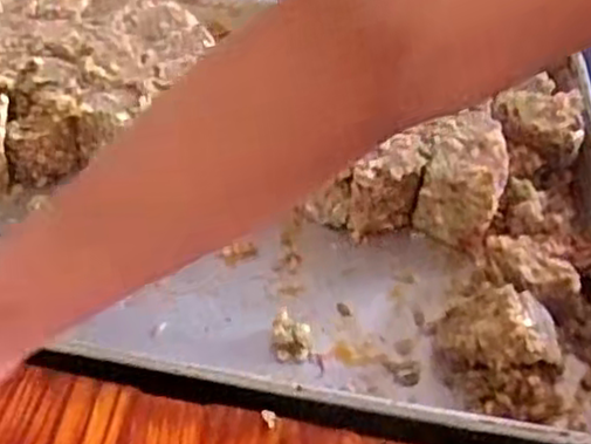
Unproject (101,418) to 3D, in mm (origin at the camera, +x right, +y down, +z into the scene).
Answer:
(-106, 107, 449)

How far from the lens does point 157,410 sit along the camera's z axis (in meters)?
0.455

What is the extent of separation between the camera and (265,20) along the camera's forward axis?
1.113ft

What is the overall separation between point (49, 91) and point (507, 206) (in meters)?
0.346

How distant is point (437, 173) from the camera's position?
0.588 m

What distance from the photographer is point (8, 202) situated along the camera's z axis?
606mm

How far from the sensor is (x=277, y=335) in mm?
534

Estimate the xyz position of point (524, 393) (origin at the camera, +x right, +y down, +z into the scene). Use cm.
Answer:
(13.3, 10.0, 51.7)

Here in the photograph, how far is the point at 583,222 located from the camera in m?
0.648

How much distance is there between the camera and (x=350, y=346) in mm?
550

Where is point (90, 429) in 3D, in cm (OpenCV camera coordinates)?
(-11.1, 11.2, 44.4)

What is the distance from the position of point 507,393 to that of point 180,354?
0.199 metres

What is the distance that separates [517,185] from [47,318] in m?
0.388

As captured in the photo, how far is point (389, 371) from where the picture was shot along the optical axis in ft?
1.754

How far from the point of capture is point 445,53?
322mm

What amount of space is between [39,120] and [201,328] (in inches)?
7.89
